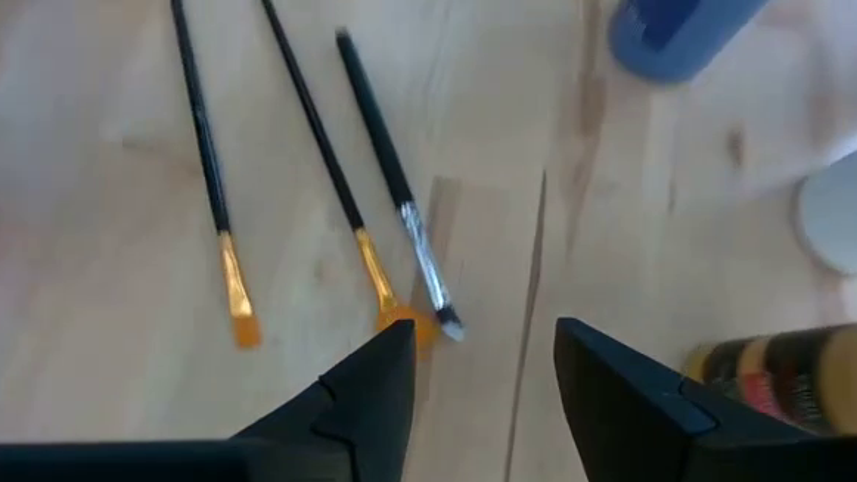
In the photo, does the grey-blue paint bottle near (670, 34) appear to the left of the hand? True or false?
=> False
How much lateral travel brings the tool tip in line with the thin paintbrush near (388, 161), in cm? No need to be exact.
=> It's 4 cm to the left.
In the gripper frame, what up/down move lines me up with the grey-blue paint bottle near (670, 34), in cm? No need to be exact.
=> Shift 7 cm up.
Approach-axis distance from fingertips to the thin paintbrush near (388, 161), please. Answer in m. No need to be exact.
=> Estimated 0.10 m.
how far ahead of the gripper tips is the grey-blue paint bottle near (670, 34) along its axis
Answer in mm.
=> Something like 111 mm.
